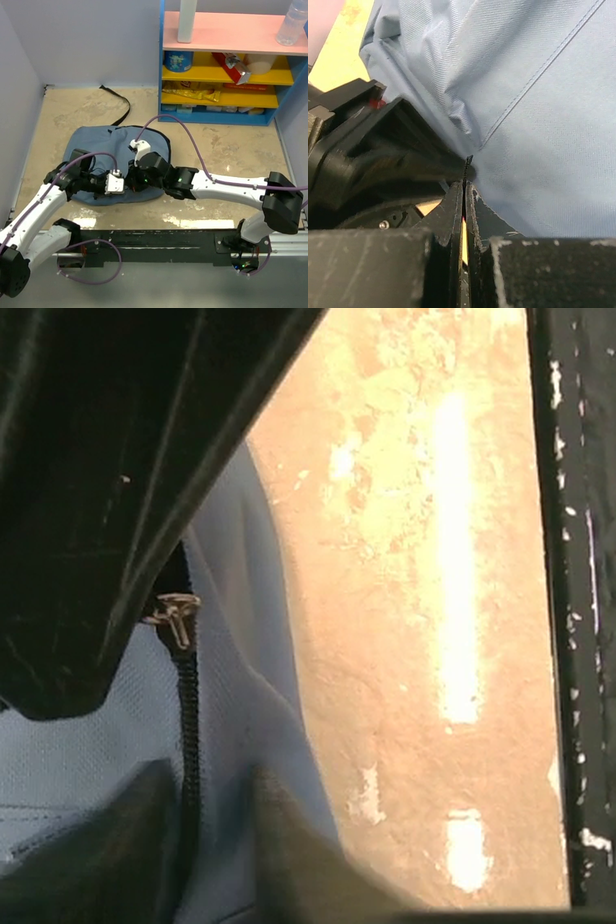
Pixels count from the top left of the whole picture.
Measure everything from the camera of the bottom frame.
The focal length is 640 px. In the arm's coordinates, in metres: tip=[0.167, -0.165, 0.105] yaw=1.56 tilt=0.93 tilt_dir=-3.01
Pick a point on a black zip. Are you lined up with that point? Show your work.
Black zip: pixel (187, 708)
Going straight down, the gripper lands at: (209, 781)
Error right in the image ≈ -0.004 m
Error up in the image ≈ 0.017 m
Image right, in the arm's axes = (cos(yaw), sin(yaw)) = (cos(1.56), sin(1.56)) = (0.011, 1.000)
Image up, in the arm's axes = (-sin(yaw), cos(yaw)) = (-1.000, 0.011)
Move = error right * image right + error up * image up = -0.004 * (0.011, 1.000) + 0.017 * (-1.000, 0.011) = (-0.017, -0.004) m
Goal = tip + move = (0.167, -0.165) + (-0.017, -0.004) = (0.150, -0.169) m
Distance to move = sqrt((-0.017)^2 + (-0.004)^2) = 0.017 m
Lined up (within 0.02 m)? 0.017 < 0.02, so yes
